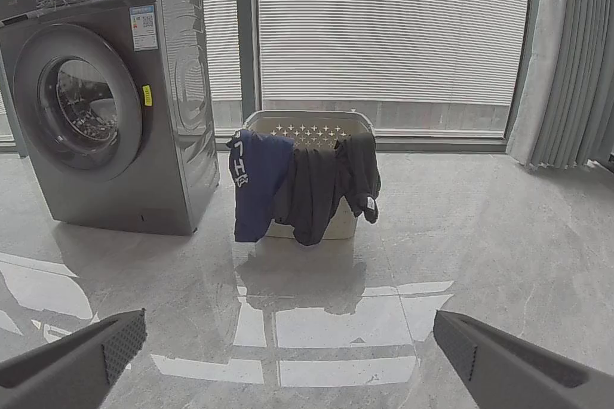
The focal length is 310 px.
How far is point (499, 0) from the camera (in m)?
1.299
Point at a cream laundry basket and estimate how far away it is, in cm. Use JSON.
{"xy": [310, 128], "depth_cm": 106.6}
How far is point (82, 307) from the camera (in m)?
0.709
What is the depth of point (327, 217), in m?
0.863
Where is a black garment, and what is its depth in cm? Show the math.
Pixel: (358, 169)
Edges: (353, 135), (363, 213)
Size in pixels = √((363 − 353)² + (213 − 135)²) = 79 px
True size ≈ 20.8 cm
Depth = focal length × true size / size in pixels = 310 × 20.8 / 79 = 81.6 cm
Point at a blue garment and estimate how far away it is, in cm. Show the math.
Pixel: (258, 157)
Edges: (241, 242), (263, 135)
Size in pixels = √((263 − 241)² + (242 − 135)²) = 109 px
True size ≈ 31.4 cm
Depth = focal length × true size / size in pixels = 310 × 31.4 / 109 = 89.3 cm
